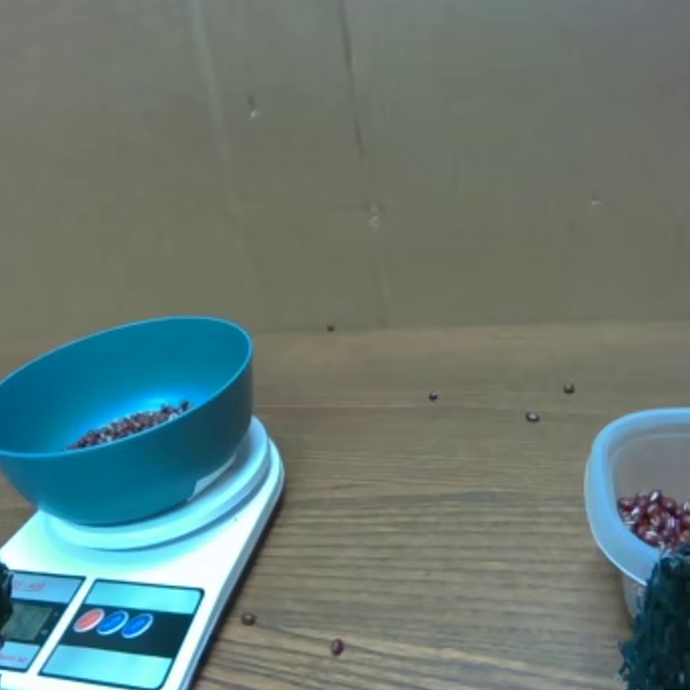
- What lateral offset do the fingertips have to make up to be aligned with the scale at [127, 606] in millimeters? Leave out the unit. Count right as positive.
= -105
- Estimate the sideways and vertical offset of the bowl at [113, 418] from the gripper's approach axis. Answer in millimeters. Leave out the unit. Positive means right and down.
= -157, 166
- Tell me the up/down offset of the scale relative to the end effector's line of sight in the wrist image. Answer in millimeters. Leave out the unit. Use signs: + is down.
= 187
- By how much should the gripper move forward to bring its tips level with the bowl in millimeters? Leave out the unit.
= 329
